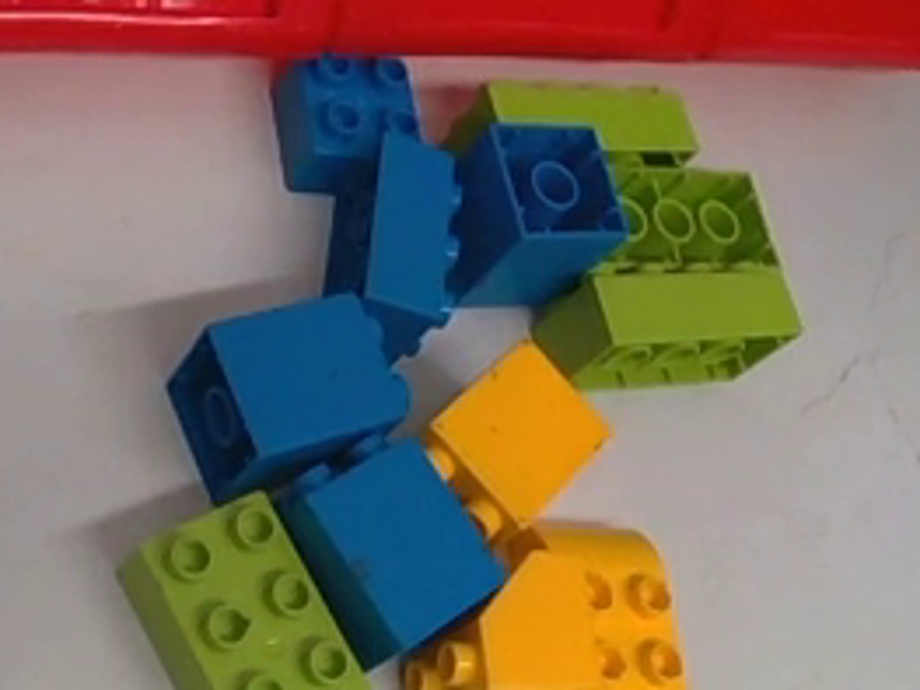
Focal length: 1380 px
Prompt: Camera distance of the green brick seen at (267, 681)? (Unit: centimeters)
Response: about 27.8 cm

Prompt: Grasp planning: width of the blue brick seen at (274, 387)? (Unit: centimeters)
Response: about 3.4 cm

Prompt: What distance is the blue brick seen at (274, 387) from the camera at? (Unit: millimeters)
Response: about 293 mm

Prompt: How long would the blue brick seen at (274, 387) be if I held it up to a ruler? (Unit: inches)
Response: about 1.9 in

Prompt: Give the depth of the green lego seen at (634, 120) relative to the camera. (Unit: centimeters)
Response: about 36.9 cm

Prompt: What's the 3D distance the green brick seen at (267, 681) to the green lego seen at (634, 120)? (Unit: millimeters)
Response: about 187 mm

